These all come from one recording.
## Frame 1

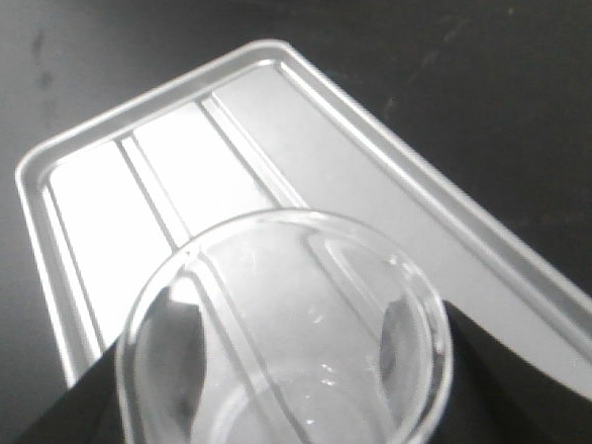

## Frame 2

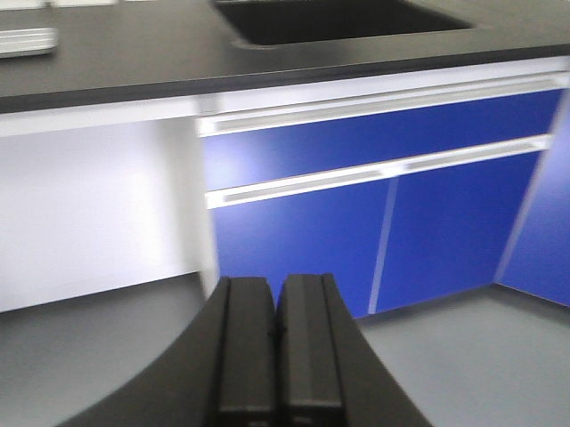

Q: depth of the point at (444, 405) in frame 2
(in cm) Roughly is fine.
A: 108cm
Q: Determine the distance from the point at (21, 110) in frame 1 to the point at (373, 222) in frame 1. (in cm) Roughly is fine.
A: 22cm
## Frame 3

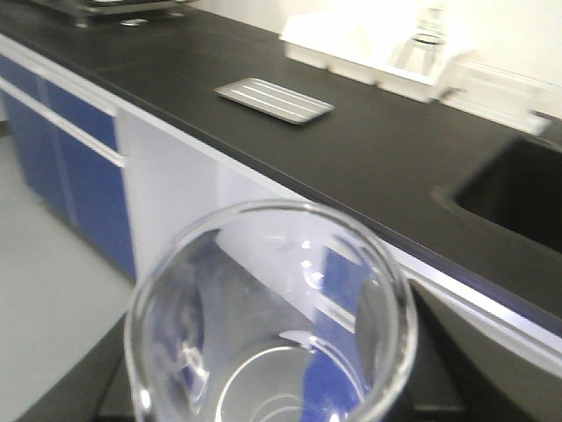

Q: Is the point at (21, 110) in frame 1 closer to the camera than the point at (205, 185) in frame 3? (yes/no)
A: yes
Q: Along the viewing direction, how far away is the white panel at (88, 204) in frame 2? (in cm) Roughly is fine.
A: 107cm
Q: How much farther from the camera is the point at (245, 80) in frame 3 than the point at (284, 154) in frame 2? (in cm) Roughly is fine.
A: 34cm
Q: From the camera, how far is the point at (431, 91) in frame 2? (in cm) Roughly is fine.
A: 80cm
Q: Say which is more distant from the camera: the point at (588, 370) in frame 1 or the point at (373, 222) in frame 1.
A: the point at (373, 222) in frame 1
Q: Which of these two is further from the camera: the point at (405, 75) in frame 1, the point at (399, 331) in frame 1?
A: the point at (405, 75) in frame 1
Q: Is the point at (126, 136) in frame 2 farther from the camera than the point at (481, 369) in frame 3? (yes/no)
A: yes
